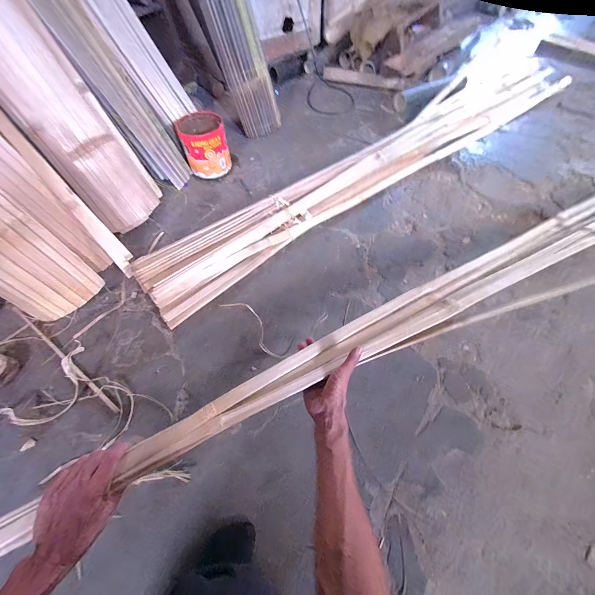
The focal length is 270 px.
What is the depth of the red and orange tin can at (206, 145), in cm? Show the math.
Edge pixels: (194, 112), (217, 178)
Real span ~ 24.9 cm
Apparent span = sqrt((217 - 194)**2 + (178 - 112)**2) = 70 px
Depth = focal length * real span / apparent span = 270 * 24.9 / 70 = 96.0 cm
